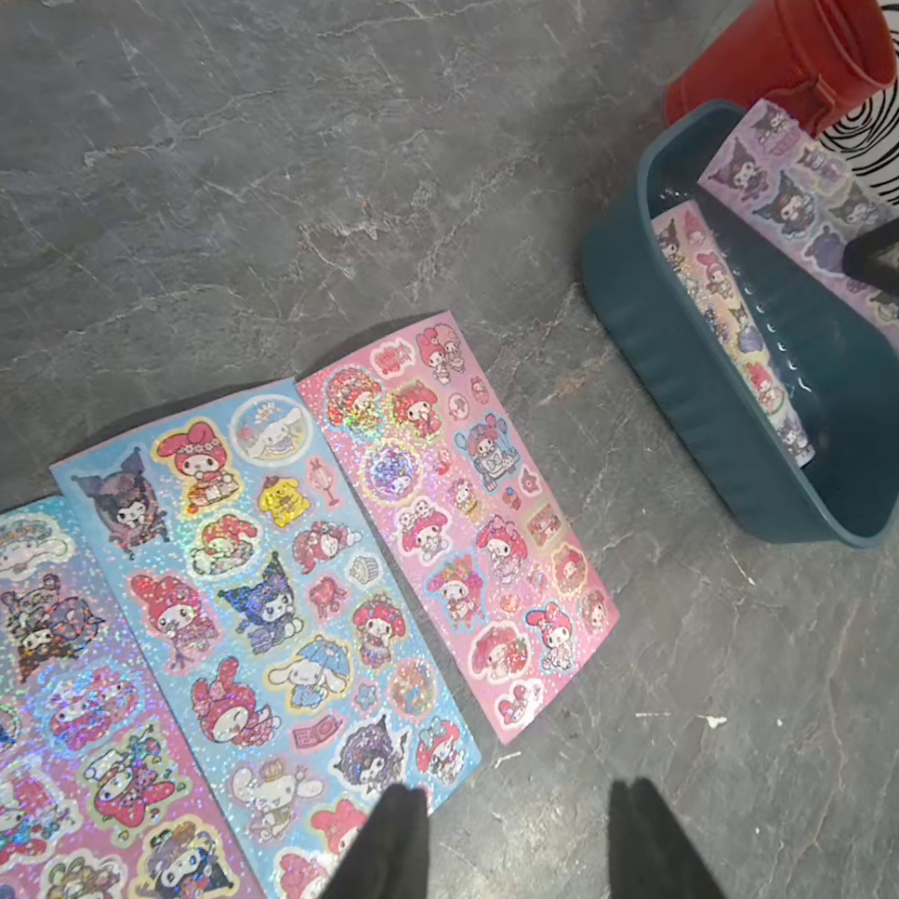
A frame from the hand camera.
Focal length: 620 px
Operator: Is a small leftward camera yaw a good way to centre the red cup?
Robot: no
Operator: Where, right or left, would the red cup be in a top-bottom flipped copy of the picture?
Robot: right
